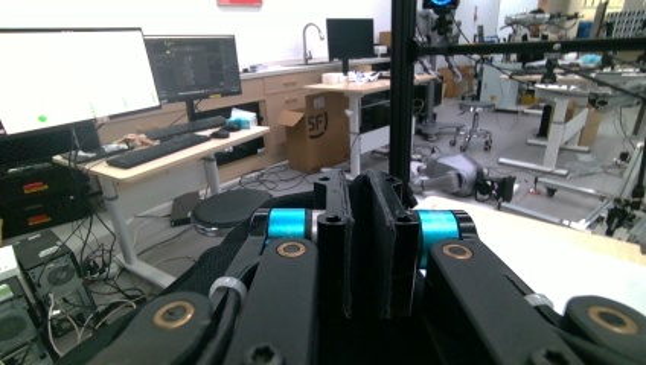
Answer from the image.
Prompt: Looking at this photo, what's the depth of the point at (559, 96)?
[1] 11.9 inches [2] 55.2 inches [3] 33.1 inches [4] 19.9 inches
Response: 2

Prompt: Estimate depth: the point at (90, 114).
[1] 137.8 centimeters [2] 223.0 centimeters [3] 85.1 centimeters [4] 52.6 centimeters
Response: 1

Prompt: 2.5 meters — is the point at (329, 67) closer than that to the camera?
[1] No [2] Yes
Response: 1

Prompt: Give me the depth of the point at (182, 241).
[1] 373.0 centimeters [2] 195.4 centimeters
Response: 2

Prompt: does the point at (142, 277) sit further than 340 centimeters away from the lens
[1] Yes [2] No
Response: 2

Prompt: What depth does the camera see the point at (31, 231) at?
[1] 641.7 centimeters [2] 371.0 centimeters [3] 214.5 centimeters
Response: 3

